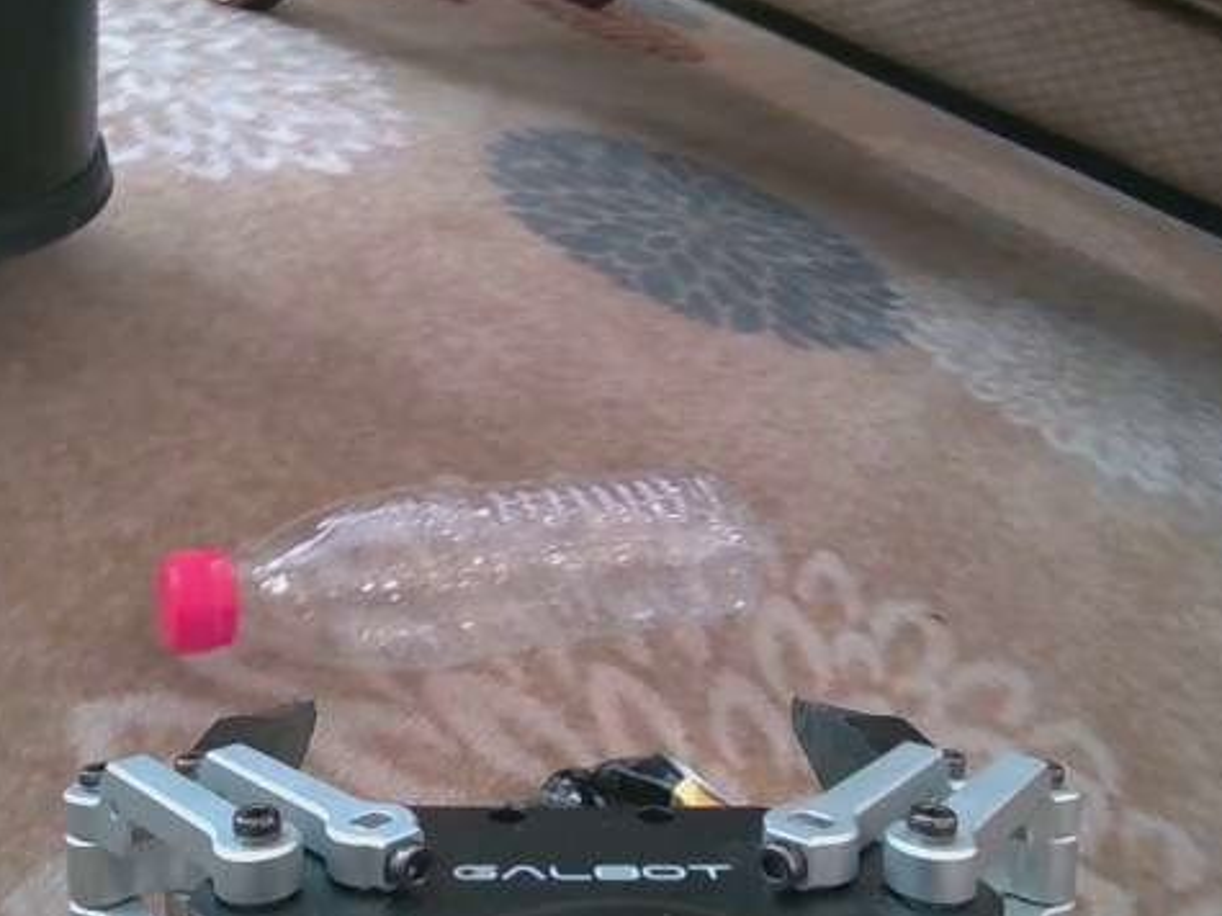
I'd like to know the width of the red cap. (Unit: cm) 2.4
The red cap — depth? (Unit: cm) 30.9
